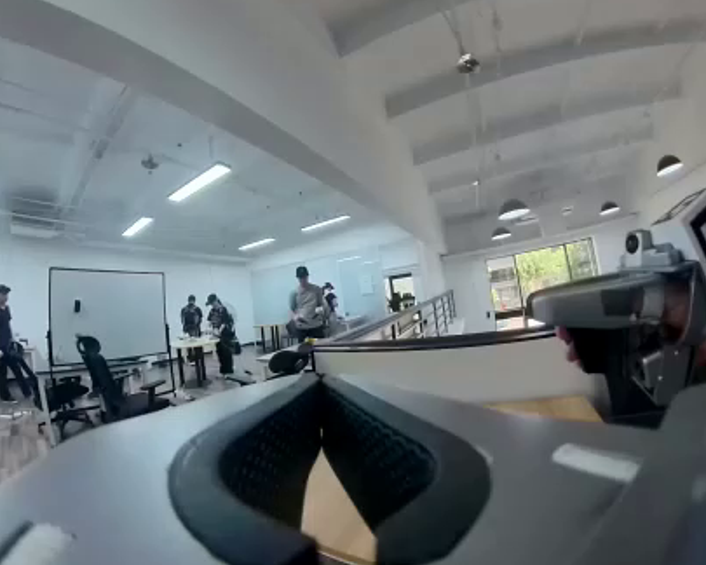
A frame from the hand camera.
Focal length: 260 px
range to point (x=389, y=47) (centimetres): 228.3
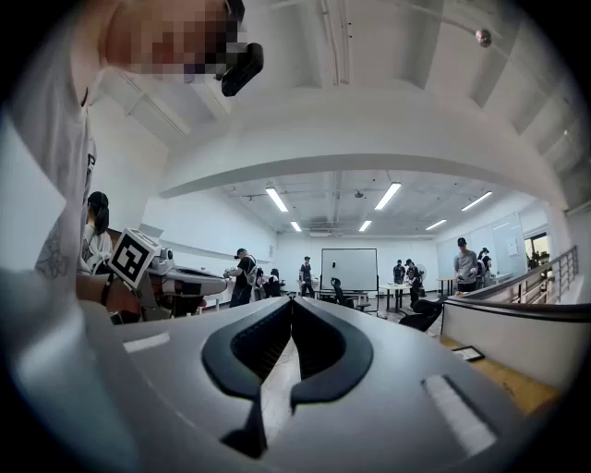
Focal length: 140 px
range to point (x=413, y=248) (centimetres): 494.3
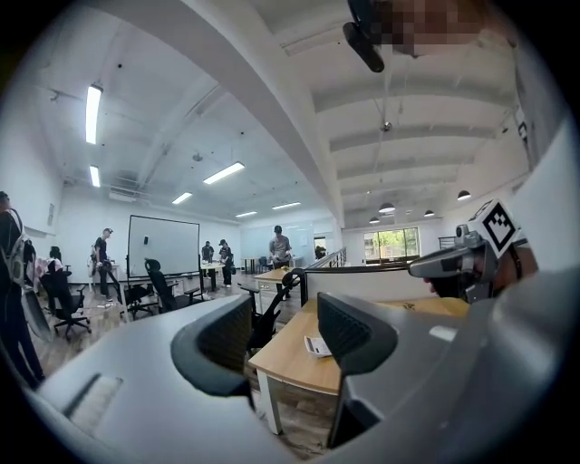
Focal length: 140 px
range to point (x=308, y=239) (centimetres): 620.0
